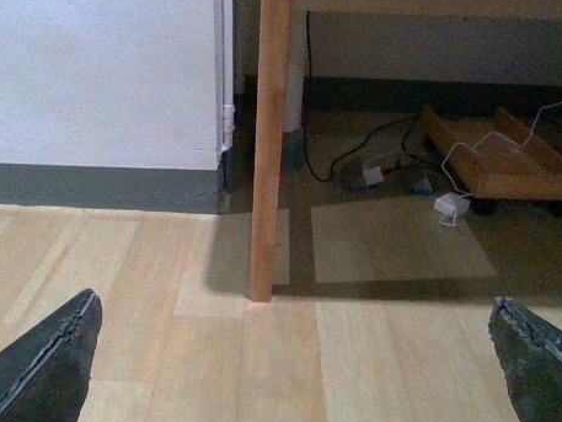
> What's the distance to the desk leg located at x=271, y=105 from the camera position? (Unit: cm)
That's 67.8 cm.
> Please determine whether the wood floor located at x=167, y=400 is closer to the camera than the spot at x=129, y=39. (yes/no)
Yes.
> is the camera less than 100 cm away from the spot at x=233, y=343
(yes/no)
Yes.
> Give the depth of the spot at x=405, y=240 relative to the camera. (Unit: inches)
Around 41.5 in.
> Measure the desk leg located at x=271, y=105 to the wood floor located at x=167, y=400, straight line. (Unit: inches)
17.3 in
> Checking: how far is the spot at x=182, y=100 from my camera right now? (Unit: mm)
It's roughly 924 mm from the lens.
